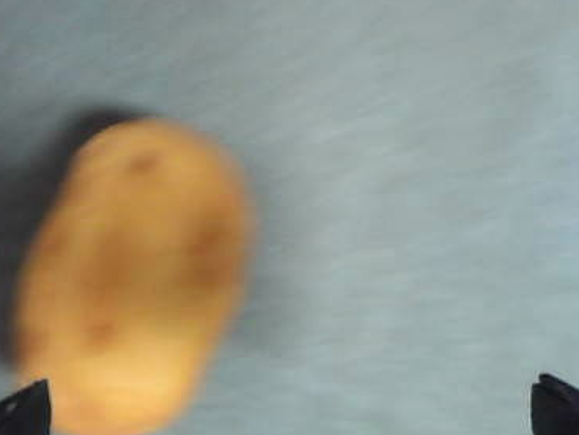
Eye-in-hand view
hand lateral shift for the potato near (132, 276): Left 4.2 centimetres
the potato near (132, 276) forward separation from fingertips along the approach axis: 5.8 centimetres
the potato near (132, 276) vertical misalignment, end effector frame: Up 0.2 centimetres
